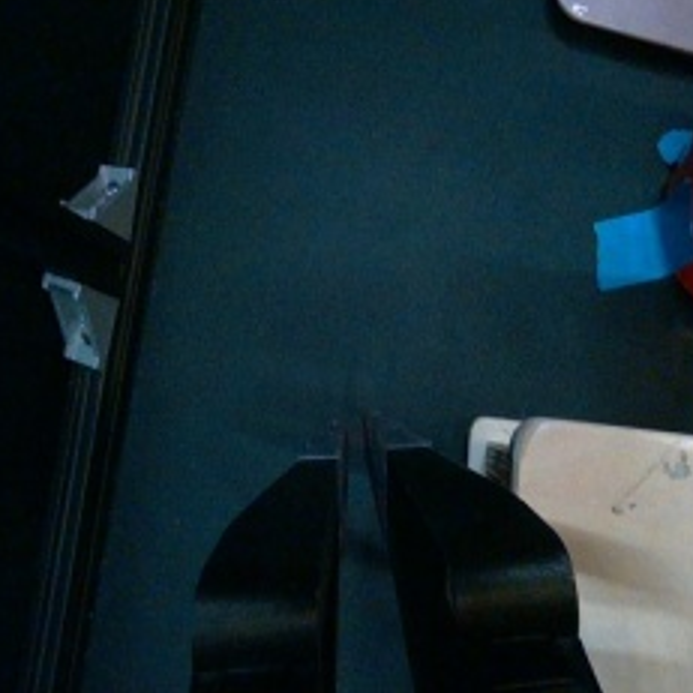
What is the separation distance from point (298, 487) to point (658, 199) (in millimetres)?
192

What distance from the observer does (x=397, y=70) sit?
9.00 inches

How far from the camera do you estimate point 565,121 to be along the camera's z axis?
0.700 feet

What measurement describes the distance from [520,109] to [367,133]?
0.071 m

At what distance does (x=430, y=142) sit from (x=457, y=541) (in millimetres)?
176

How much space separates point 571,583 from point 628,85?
20.3 centimetres

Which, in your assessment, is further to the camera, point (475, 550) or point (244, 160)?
point (244, 160)

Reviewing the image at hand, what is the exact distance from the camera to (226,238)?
0.235 meters

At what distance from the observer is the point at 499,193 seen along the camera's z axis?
21.5 cm

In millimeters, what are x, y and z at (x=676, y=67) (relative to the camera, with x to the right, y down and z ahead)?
(147, -93, 208)

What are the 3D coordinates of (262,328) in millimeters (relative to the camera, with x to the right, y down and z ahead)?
(-41, -6, 228)

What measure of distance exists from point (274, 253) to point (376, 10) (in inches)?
4.09

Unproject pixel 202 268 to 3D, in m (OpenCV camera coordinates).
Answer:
(-0.072, -0.029, 0.236)

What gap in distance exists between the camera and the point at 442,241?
0.217 m

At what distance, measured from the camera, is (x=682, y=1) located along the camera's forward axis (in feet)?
0.679

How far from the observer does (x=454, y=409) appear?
21.0 centimetres

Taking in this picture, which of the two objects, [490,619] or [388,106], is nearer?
[490,619]

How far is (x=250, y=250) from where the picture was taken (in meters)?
0.232

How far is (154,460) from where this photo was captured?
0.231 metres

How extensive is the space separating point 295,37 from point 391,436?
0.181 m
